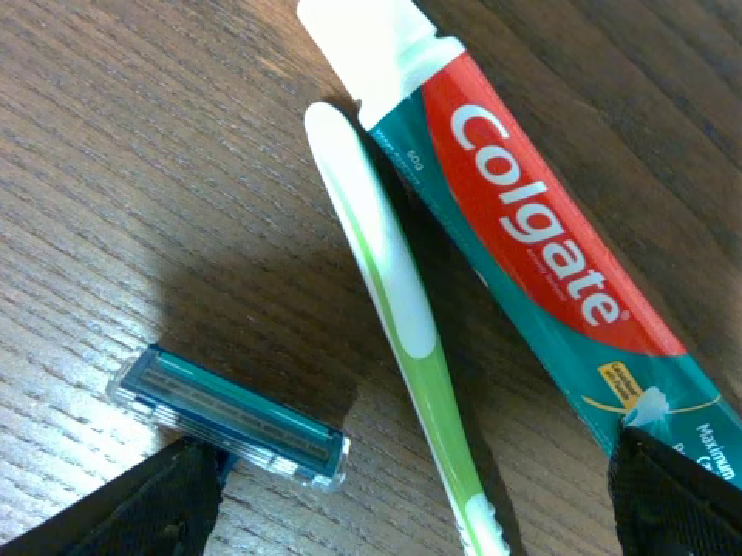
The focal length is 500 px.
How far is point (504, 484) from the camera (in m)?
0.112
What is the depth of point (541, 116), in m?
0.105
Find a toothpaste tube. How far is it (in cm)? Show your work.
Pixel: (633, 380)
Edge pixels: (491, 290), (585, 218)
Size in pixels = sqrt((585 - 491)^2 + (290 - 218)^2) = 118 px
Real size ≈ 2.1 cm
Depth = focal length * real size / size in pixels = 500 * 2.1 / 118 = 8.9 cm
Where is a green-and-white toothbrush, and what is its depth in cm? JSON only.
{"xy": [364, 209], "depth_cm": 9.4}
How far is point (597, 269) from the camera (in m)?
0.089
